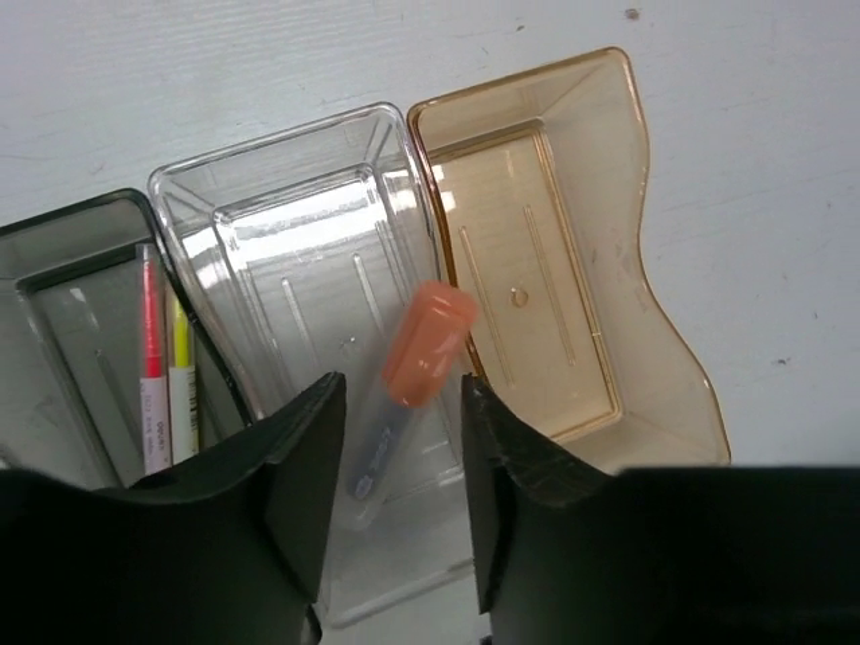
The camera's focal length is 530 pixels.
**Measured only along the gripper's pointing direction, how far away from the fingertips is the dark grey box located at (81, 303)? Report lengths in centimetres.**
approx. 5.8 cm

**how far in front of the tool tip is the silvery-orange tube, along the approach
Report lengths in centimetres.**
approx. 1.9 cm

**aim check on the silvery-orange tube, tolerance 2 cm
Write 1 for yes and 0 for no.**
0

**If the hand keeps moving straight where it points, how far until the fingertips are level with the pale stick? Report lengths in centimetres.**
approx. 4.5 cm

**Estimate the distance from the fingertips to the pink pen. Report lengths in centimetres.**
approx. 12.3 cm

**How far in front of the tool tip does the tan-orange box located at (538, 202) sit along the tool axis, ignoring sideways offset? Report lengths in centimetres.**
approx. 11.6 cm

